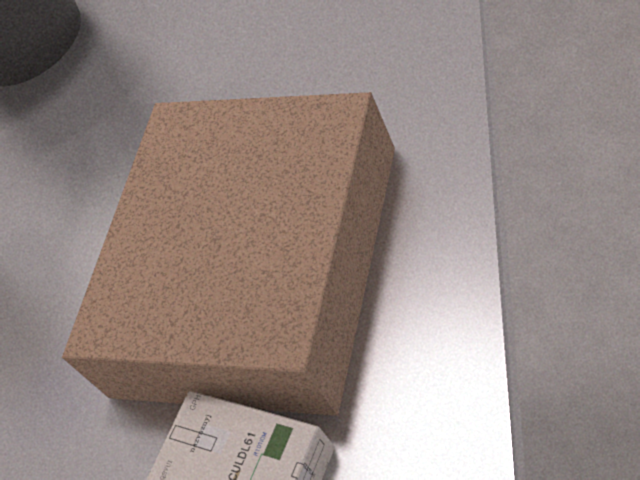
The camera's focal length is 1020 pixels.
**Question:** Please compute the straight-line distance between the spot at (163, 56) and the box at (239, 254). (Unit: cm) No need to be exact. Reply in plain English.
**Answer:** The real-world distance between the spot at (163, 56) and the box at (239, 254) is approximately 24 cm.

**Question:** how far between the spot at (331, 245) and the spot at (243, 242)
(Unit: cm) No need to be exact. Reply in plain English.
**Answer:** The spot at (331, 245) and the spot at (243, 242) sit about 5 cm from each other.

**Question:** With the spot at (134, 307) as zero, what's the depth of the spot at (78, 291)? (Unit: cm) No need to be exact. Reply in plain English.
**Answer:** Relative to the spot at (134, 307), the spot at (78, 291) is further back by 9 cm.

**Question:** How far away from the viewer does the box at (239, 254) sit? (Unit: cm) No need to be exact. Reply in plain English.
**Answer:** In camera coordinates, the box at (239, 254) has a depth of 53 cm.

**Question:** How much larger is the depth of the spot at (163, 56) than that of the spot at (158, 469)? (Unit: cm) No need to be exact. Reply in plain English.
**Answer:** The spot at (163, 56) is more remote from the camera than the spot at (158, 469) by 21 cm.

